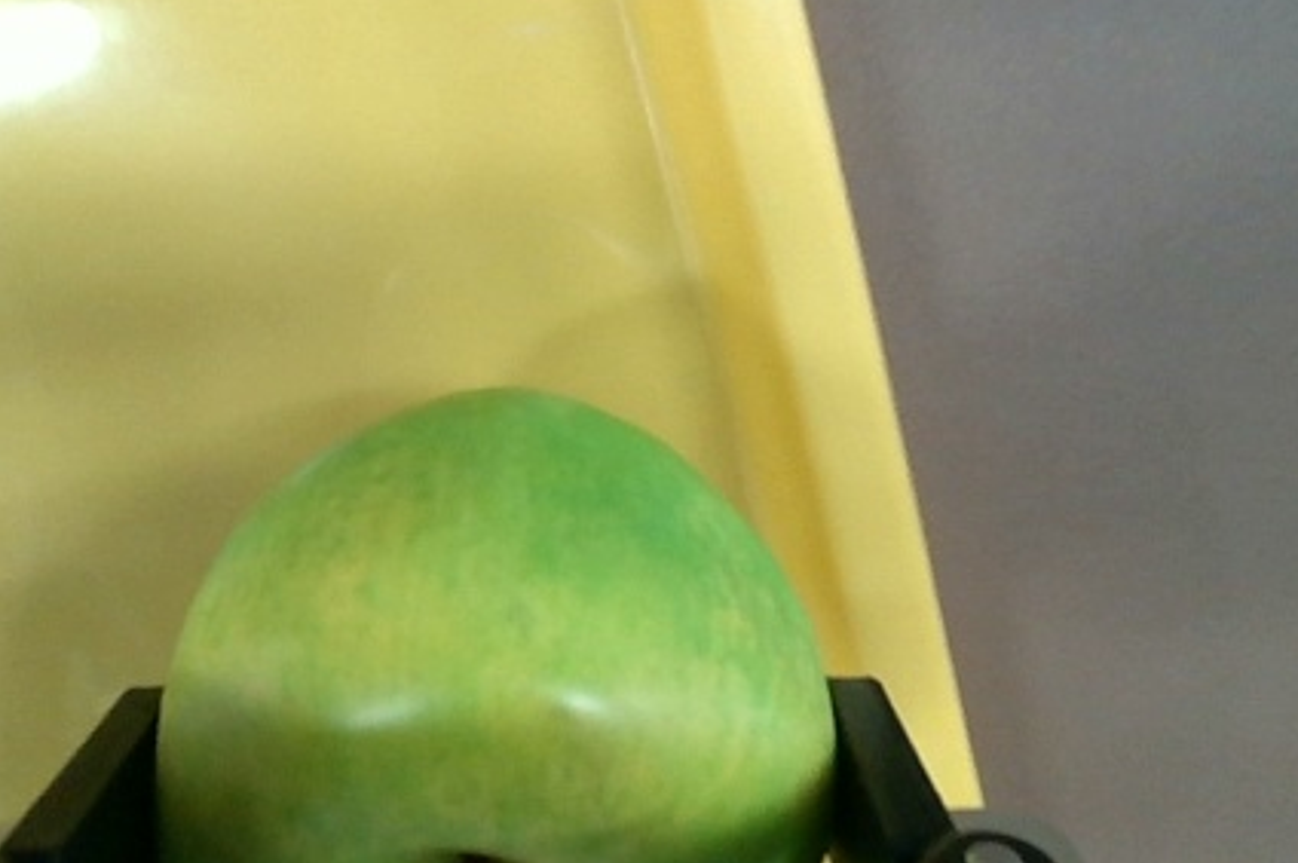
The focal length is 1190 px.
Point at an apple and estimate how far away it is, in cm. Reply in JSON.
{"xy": [494, 711], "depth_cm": 11.4}
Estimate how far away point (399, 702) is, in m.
0.114
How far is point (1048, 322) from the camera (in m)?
0.205
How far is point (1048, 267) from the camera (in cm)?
20.3
